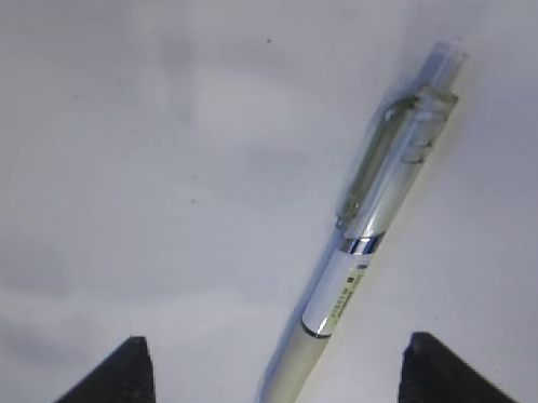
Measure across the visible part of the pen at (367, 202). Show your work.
Actual span ≈ 13.2 cm
Endpoints: (265, 394), (451, 46)
Span in the image = sqrt((451 - 265)^2 + (394 - 46)^2) = 395 px
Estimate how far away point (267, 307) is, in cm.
18.5
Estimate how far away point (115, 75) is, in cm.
15.4
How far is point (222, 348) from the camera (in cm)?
19.6
